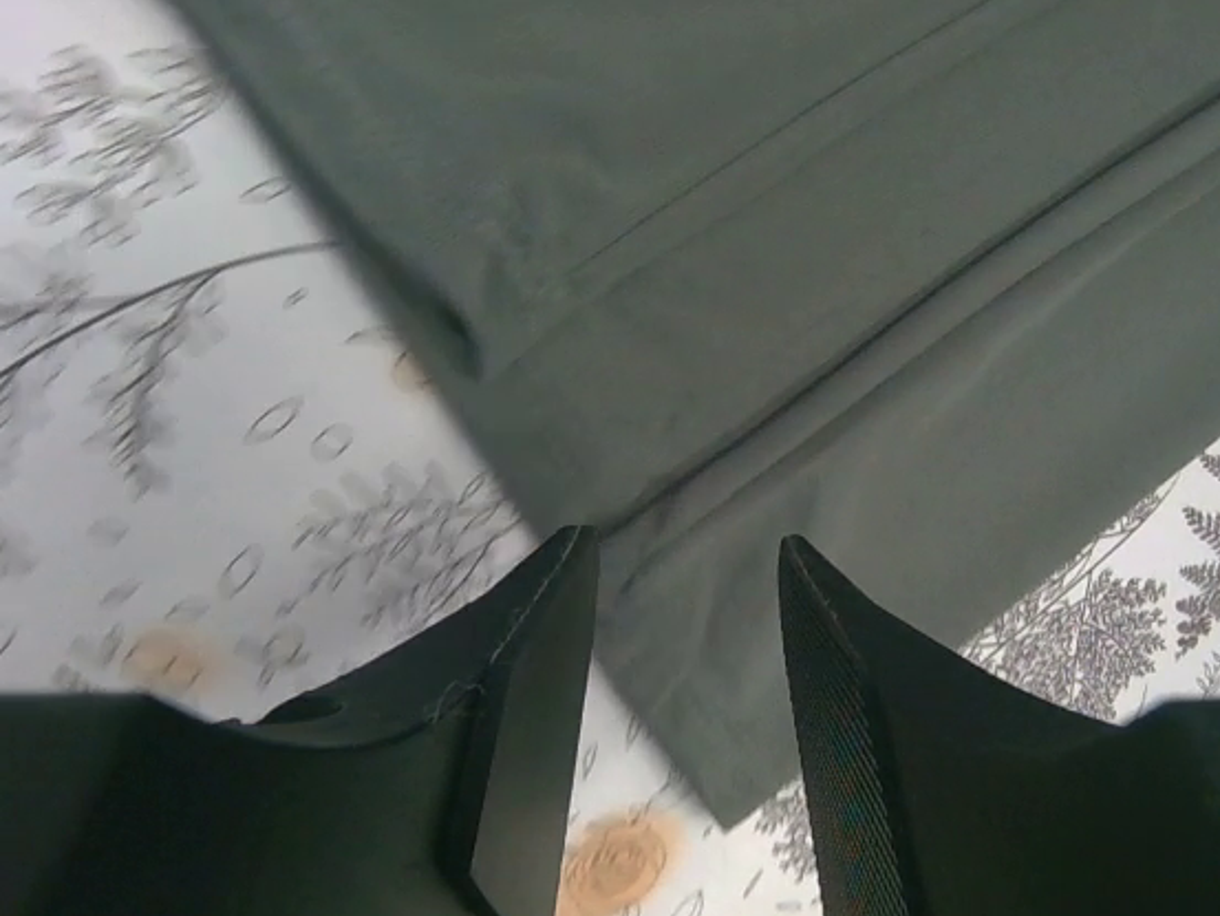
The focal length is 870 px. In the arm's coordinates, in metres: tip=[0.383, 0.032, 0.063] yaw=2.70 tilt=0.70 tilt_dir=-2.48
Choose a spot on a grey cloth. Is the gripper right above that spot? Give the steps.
Grey cloth: pixel (885, 232)
Where the gripper would land: (606, 472)
Offset right in the picture ~ 0.067 m
Offset up in the picture ~ 0.052 m
Picture right, in the arm's axes = (cos(yaw), sin(yaw)) = (cos(2.70), sin(2.70)) = (-0.904, 0.427)
Picture up, in the arm's axes = (-sin(yaw), cos(yaw)) = (-0.427, -0.904)
Move = offset right * picture right + offset up * picture up = 0.067 * (-0.904, 0.427) + 0.052 * (-0.427, -0.904) = (-0.083, -0.018) m
Goal = tip + move = (0.383, 0.032) + (-0.083, -0.018) = (0.300, 0.014) m
Distance to move = sqrt((-0.083)**2 + (-0.018)**2) = 0.085 m
Lined up (within 0.02 m)? 0.085 >= 0.02, so no
